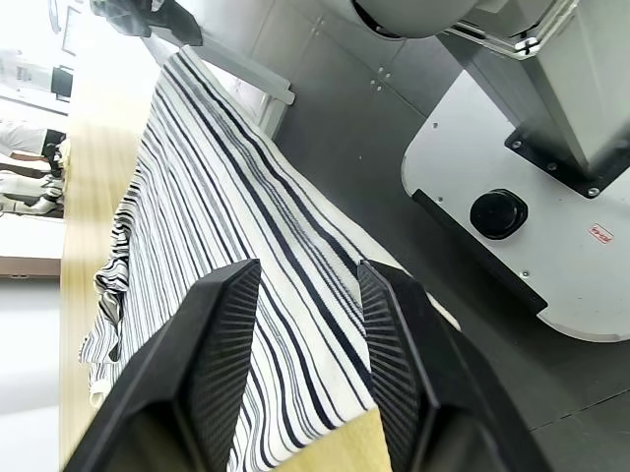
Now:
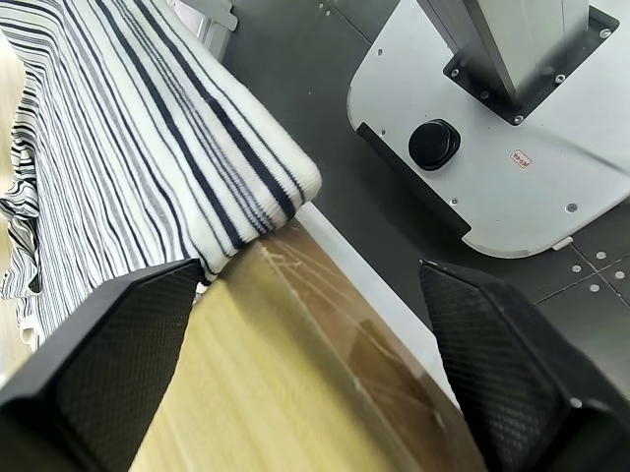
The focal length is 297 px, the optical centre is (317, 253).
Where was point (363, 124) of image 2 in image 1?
[419, 191]
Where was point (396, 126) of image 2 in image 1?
[454, 194]
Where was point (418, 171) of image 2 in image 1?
[482, 240]
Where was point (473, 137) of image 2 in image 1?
[543, 208]
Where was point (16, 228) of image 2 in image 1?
[106, 301]
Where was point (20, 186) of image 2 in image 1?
[114, 263]
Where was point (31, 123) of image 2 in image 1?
[131, 210]
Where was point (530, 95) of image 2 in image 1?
[604, 168]
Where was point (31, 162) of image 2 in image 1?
[127, 243]
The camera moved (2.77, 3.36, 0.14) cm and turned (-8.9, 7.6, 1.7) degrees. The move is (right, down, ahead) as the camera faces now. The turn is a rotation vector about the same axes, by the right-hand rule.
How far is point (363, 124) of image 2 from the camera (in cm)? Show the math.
Match in image 1: (419, 191)
Lens distortion: small
With the camera's turn undone = (419, 191) rotated by (8.9, -7.6, -1.7) degrees = (378, 141)
Shift in y = 141 - 124 = 17 px
Pixels from centre = 141 - 253 = -112 px
Depth = (focal length · move down - pixels from centre · move ahead) / shift = (297 · 3.36 - (-112) · 0.14) / 17 = (997.92 - (-15.68)) / 17 = 1013.6 / 17 = 59.6 cm
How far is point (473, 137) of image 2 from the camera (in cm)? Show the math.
Match in image 1: (543, 208)
Lens distortion: small
With the camera's turn undone = (543, 208) rotated by (8.9, -7.6, -1.7) degrees = (491, 159)
Shift in y = 159 - 137 = 22 px
Pixels from centre = 159 - 253 = -94 px
Depth = (focal length · move down - pixels from centre · move ahead) / shift = (297 · 3.36 - (-94) · 0.14) / 22 = (997.92 - (-13.16)) / 22 = 1011.08 / 22 = 46.0 cm
